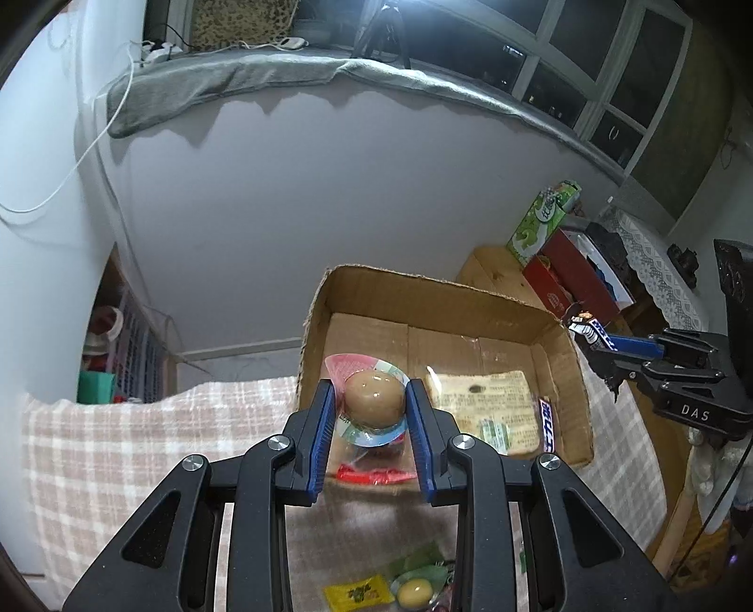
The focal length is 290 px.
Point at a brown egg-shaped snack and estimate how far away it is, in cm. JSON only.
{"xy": [375, 396], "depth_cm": 11.0}
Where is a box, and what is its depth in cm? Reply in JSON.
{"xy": [409, 321], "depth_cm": 28.6}
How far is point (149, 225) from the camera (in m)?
0.44
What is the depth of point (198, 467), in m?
0.06
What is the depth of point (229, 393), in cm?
21.6
